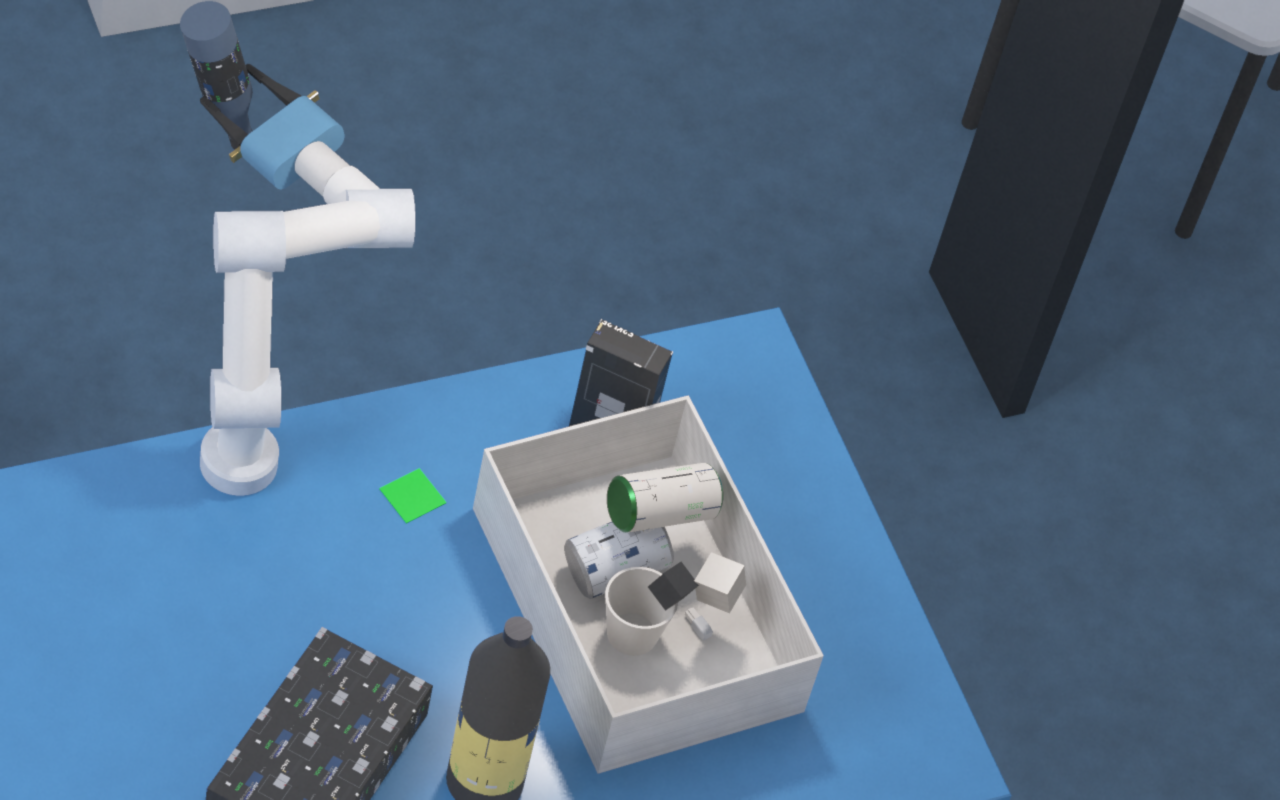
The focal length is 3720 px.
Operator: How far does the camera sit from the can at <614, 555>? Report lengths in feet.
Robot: 14.0 feet
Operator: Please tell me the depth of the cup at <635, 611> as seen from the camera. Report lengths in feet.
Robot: 14.2 feet
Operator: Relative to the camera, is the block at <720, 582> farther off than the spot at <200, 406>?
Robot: nope
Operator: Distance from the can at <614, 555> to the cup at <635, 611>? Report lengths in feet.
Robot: 0.3 feet
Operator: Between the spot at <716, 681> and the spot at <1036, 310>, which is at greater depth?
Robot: the spot at <1036, 310>
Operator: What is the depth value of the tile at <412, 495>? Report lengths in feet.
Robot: 14.4 feet
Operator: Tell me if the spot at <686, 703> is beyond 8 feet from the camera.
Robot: yep
